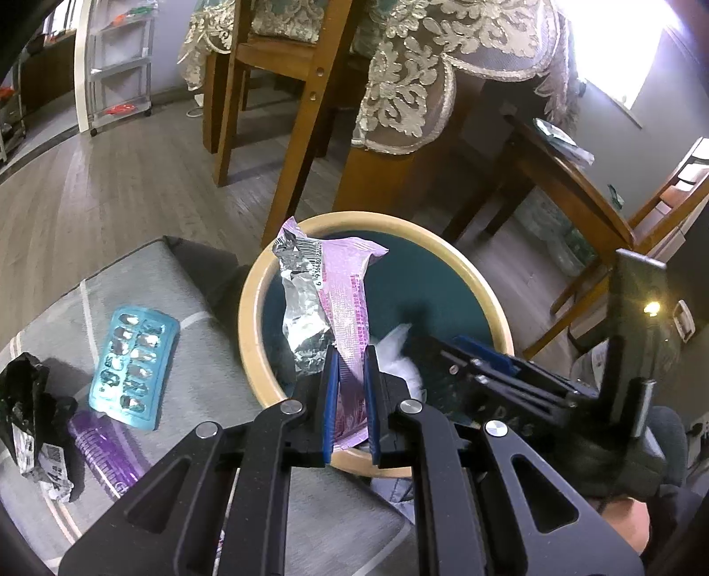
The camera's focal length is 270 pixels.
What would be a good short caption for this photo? A gripper holds a crumpled wrapper over a round bin in a room with wooden furniture.
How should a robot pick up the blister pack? Grip it lightly by its edges so the pockets aren't crushed.
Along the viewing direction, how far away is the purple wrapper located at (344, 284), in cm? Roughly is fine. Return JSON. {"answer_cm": 12}
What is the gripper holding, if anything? It is holding a crumpled pink-purple and silver wrapper between its two jaws.
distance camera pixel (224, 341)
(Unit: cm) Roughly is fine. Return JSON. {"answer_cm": 20}
